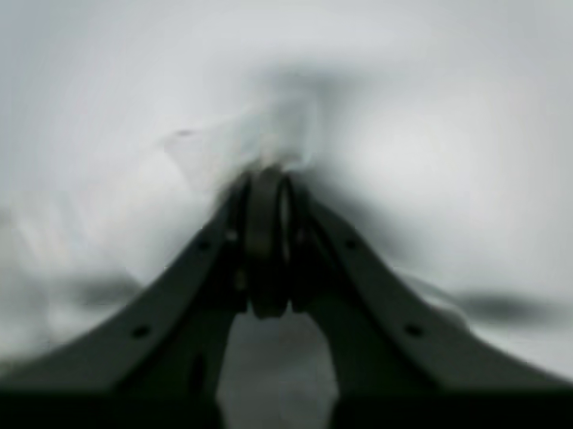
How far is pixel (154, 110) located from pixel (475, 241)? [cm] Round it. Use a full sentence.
Between pixel (154, 110) and pixel (475, 241), the distance is 12 centimeters.
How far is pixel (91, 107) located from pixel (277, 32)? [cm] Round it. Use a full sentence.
Between pixel (91, 107) and pixel (277, 32), the distance is 7 centimeters.
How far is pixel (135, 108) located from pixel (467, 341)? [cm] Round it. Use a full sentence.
Between pixel (135, 108) and pixel (467, 341), the distance is 12 centimeters.
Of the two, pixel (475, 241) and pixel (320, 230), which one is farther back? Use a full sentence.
Checking pixel (475, 241) against pixel (320, 230), the farther from the camera turns out to be pixel (475, 241).
